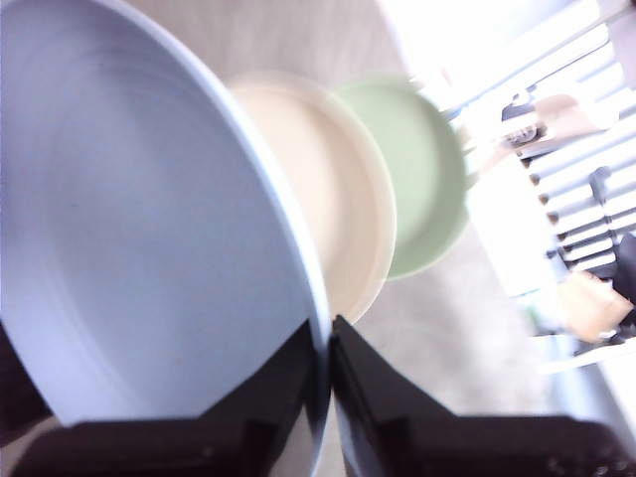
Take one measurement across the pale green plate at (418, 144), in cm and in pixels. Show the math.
True span ≈ 17.1 cm
Edge pixels: (386, 79), (437, 258)
Apparent span = √((437 − 386)² + (258 − 79)²) = 186 px
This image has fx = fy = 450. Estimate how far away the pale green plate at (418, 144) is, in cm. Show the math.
Depth = focal length × true span / apparent span = 450 × 17.1 / 186 = 41.4 cm
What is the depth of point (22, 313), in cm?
20.2
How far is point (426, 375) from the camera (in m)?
0.581
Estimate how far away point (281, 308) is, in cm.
14.0
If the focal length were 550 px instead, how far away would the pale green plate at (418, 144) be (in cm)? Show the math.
Depth = focal length × true span / apparent span = 550 × 17.1 / 186 = 50.6 cm
